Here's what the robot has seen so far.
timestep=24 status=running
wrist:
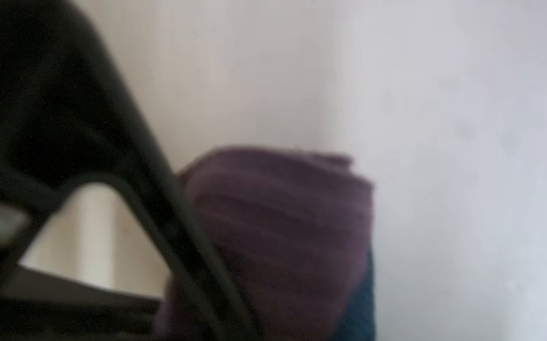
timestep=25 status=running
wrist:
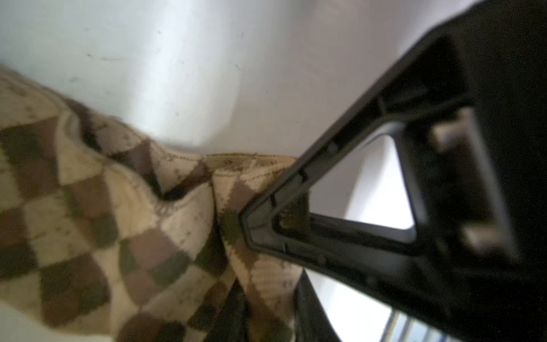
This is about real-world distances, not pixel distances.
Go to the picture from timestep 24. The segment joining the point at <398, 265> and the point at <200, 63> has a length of 9.6 centimetres.
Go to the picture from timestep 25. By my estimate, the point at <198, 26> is 8.5 centimetres from the camera.
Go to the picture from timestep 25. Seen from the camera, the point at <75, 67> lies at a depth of 7.7 centimetres.
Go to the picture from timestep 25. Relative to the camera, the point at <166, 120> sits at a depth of 8.9 centimetres.
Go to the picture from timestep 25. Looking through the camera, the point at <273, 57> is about 9.7 centimetres away.
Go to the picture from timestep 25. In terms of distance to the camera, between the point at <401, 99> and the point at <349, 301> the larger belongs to the point at <349, 301>.
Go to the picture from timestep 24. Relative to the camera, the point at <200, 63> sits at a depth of 12.7 centimetres.
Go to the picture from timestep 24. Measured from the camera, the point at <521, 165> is 9.1 centimetres away.
